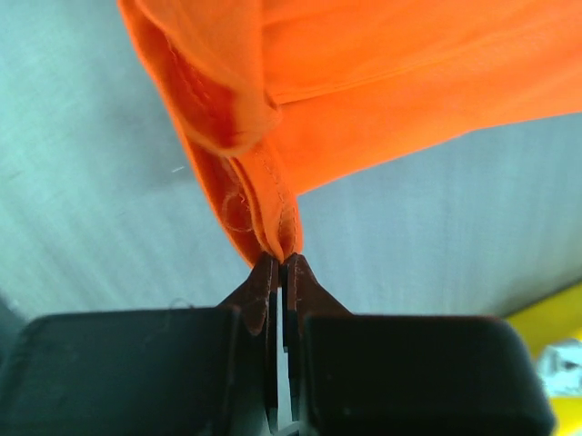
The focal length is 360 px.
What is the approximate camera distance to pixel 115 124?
163 mm

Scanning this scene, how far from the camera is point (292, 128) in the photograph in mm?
193

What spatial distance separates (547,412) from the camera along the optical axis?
0.030m

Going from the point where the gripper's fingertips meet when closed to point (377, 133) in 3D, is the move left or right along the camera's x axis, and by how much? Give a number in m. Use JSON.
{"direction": "right", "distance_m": 0.053}

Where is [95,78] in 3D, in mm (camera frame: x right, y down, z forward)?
(-85, -60, 151)

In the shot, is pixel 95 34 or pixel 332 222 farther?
pixel 332 222

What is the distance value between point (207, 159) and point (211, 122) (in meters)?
0.015

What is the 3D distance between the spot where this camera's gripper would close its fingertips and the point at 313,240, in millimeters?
90

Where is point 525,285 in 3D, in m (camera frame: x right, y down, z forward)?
(0.241, 0.071, 0.365)

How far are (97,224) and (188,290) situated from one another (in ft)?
0.223

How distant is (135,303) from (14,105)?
4.79 inches

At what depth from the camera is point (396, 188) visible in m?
0.240

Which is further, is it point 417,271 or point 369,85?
point 417,271

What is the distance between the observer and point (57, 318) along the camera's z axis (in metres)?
0.035

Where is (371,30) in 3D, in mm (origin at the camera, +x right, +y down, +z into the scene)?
(40, -94, 178)

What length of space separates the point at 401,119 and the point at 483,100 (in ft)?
0.198

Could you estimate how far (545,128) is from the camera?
26.2cm

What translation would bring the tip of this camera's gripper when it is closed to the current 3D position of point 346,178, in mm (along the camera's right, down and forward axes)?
(37, -42, 73)

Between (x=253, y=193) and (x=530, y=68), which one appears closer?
(x=253, y=193)

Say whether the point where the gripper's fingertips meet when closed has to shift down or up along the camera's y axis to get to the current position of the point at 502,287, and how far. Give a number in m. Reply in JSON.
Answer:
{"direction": "down", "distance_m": 0.051}

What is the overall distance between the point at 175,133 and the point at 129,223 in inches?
2.16

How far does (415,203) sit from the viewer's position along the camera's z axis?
0.253 meters

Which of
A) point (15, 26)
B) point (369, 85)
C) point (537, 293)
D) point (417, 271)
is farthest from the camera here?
point (537, 293)

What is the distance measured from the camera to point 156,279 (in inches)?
8.30

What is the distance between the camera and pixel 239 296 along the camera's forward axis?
9.4cm

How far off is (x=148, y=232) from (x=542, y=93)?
0.865 ft

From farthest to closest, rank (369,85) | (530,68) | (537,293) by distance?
(537,293)
(530,68)
(369,85)
